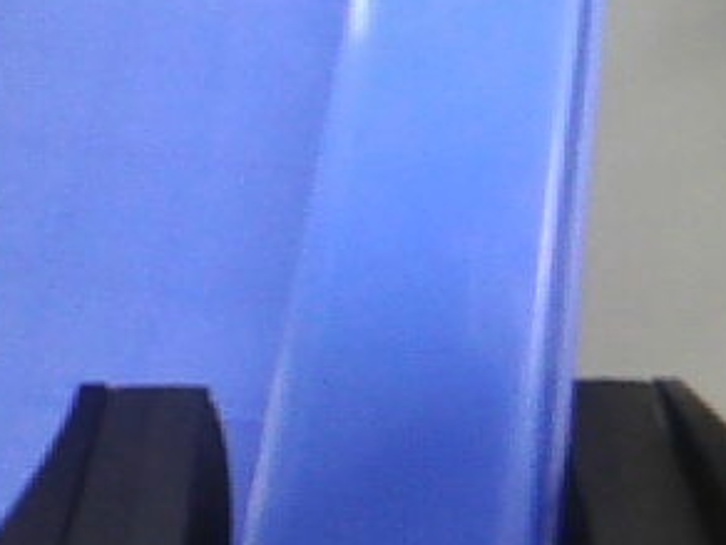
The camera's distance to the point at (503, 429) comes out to 100 mm.
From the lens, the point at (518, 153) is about 111 mm away.
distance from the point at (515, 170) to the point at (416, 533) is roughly 33 mm
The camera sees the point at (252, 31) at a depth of 290 mm.
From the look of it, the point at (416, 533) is 99 mm from the camera.
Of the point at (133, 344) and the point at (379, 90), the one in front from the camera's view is the point at (379, 90).
